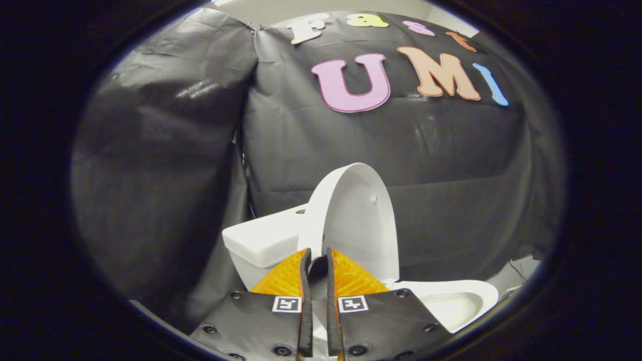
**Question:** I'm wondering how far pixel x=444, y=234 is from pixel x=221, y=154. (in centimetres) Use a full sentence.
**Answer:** The real-world distance between pixel x=221, y=154 and pixel x=444, y=234 is approximately 87.4 cm.

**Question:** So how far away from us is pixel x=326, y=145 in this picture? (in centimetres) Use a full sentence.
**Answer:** Pixel x=326, y=145 appears at a camera distance of 58.5 cm.

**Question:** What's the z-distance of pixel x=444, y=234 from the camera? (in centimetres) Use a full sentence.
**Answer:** In camera coordinates, pixel x=444, y=234 has a depth of 49.2 cm.

